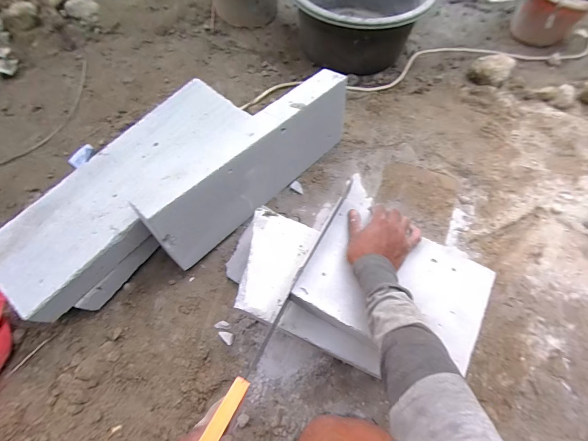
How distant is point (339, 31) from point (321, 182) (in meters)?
0.59

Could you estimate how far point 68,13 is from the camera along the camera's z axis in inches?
45.58

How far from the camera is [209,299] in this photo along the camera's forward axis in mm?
697

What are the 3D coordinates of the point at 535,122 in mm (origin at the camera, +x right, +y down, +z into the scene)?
(751, -304, 935)

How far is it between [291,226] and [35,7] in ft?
4.71

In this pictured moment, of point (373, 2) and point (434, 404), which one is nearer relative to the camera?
point (434, 404)

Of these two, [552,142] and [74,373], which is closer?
[74,373]

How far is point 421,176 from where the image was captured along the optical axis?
2.702 ft

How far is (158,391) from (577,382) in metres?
0.85

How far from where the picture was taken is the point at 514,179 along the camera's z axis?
0.83 metres

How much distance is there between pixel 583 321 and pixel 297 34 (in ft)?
4.13

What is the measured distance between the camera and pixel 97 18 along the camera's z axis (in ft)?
3.97

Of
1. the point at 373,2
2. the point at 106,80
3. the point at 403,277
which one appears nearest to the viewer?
the point at 403,277

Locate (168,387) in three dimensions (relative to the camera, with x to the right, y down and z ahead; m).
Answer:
(-0.252, 0.335, 0.606)

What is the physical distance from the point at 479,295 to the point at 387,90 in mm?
815

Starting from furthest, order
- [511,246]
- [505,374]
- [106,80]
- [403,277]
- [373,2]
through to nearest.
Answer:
[373,2] > [106,80] > [511,246] > [505,374] > [403,277]

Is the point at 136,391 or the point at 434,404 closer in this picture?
the point at 434,404

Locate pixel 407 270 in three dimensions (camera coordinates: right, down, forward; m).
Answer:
(0.186, 0.083, 0.494)

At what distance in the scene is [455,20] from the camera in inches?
50.94

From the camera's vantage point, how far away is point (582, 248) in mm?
727

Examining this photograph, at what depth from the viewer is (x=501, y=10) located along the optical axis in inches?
51.64

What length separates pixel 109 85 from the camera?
3.384ft

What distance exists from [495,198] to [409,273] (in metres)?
0.48
